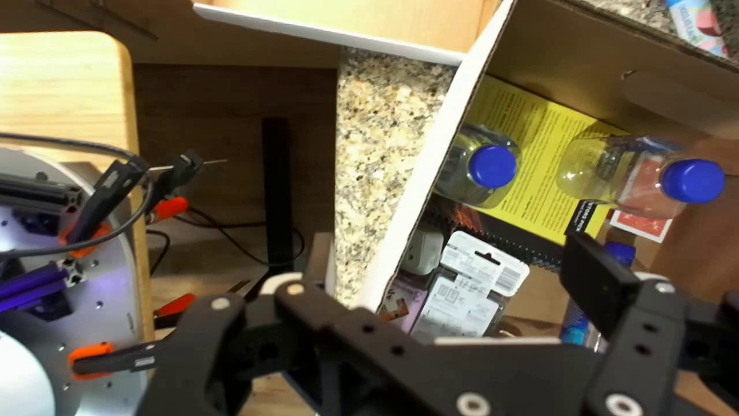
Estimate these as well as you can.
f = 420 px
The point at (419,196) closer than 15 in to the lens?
Yes.

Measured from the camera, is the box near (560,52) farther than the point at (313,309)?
Yes.

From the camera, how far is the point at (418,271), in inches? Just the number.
18.5

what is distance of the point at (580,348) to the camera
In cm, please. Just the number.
9.5

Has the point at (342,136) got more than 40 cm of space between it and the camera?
Yes.

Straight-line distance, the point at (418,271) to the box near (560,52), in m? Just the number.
0.257

